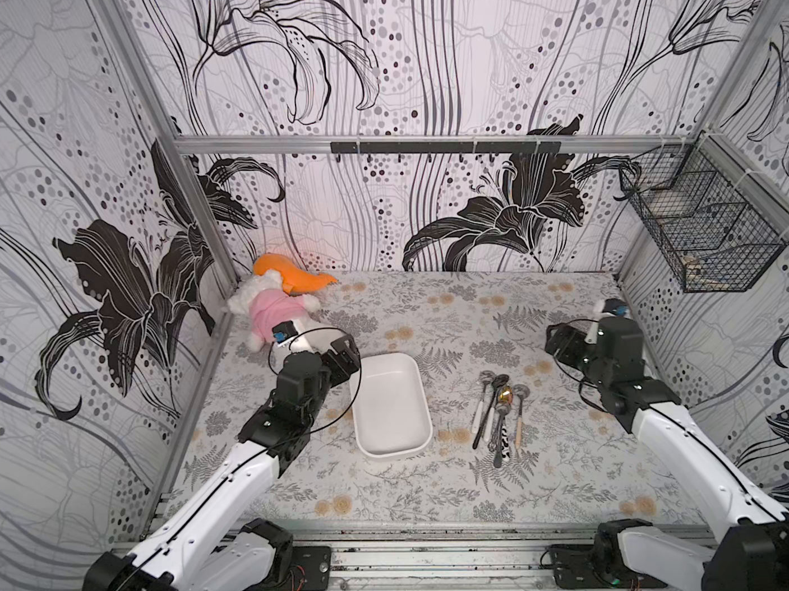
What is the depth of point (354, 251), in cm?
121.6
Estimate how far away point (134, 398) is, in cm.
84.0
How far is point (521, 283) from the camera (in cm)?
122.4
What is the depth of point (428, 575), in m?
0.75
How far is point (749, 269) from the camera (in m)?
0.78
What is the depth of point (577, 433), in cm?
92.2
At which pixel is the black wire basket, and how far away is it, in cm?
(710, 220), 90.0 cm
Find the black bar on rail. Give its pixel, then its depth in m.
(354, 147), 0.927 m
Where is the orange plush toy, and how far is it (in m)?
(294, 278), 1.174 m
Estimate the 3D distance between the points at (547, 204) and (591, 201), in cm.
11.7
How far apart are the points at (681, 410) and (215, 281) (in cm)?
115.1
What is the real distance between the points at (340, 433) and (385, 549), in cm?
25.6
